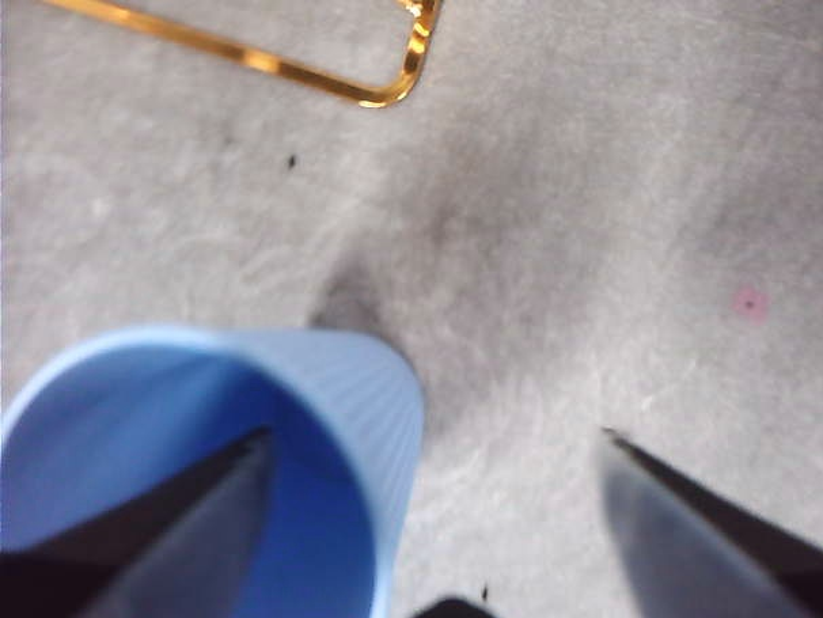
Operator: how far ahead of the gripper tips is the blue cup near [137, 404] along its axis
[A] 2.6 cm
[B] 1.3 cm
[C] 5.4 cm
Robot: A
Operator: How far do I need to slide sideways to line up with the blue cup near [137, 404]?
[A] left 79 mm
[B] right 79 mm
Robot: A
